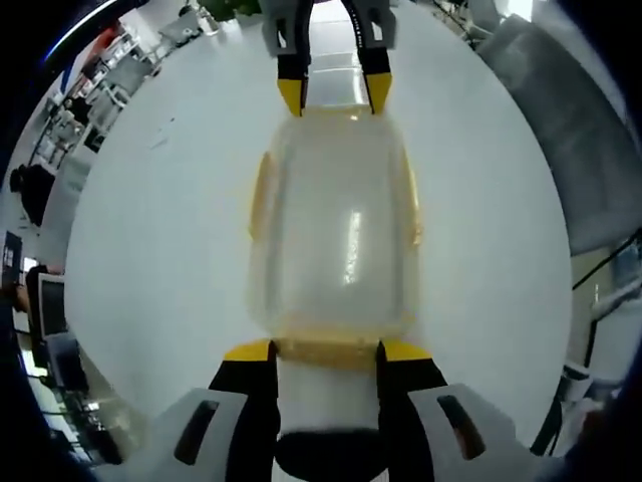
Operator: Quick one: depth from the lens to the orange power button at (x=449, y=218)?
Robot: This image doesn't seem to have an orange power button in it.
